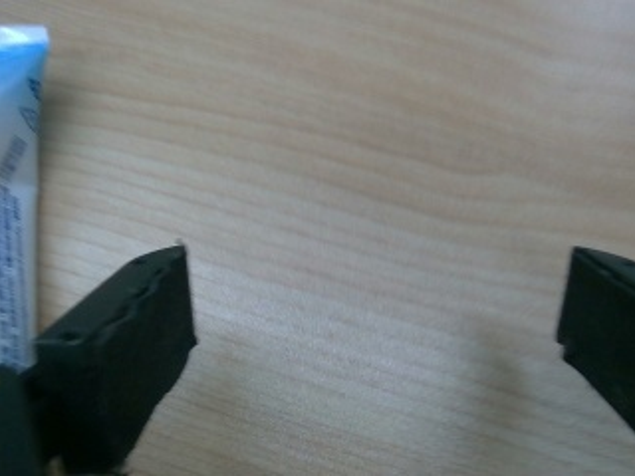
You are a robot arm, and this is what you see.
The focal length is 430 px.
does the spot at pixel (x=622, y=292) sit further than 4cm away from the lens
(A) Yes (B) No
(A) Yes
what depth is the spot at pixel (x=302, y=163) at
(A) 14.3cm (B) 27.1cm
(A) 14.3cm
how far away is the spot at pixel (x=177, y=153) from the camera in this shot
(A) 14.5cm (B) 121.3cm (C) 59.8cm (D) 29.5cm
(A) 14.5cm
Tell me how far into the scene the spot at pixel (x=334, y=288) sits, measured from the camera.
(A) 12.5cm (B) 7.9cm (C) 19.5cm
(A) 12.5cm
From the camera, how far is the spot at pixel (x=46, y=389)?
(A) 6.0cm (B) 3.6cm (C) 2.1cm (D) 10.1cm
(A) 6.0cm
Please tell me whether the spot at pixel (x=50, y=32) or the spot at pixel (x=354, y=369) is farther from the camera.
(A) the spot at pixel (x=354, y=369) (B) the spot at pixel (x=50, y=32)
(B) the spot at pixel (x=50, y=32)
